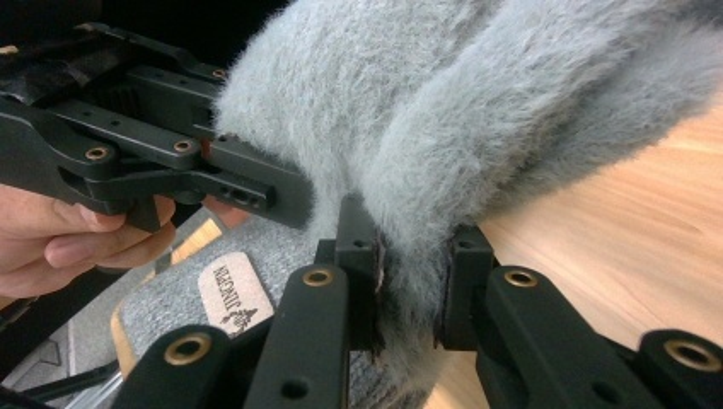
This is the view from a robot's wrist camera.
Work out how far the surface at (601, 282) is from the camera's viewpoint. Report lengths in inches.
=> ~9.9 inches.
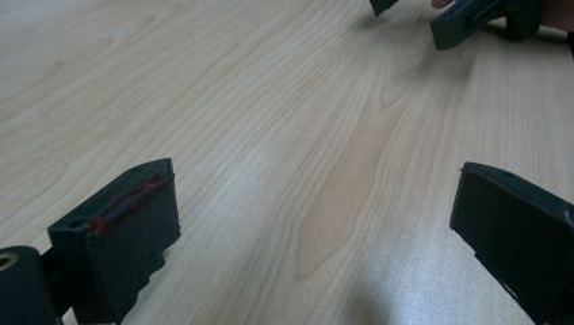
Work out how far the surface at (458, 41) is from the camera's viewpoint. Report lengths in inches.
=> ~7.4 inches.
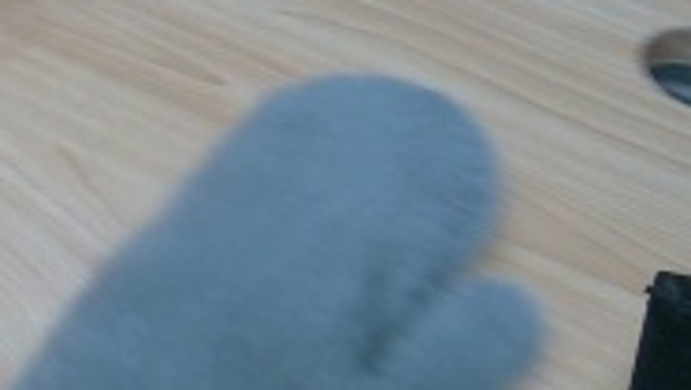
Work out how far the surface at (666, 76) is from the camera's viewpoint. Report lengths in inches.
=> ~12.4 inches.
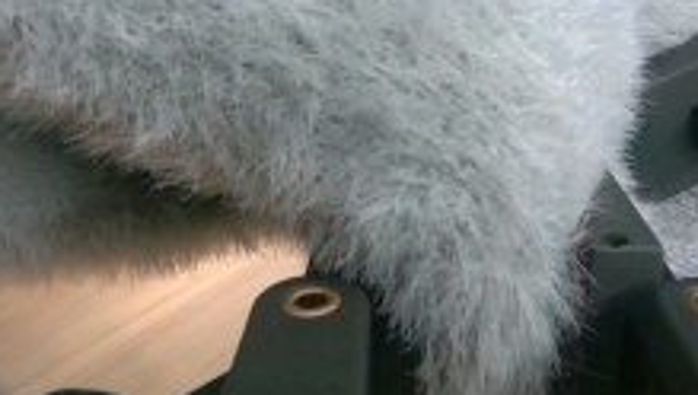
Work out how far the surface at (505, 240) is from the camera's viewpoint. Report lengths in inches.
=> ~3.0 inches.
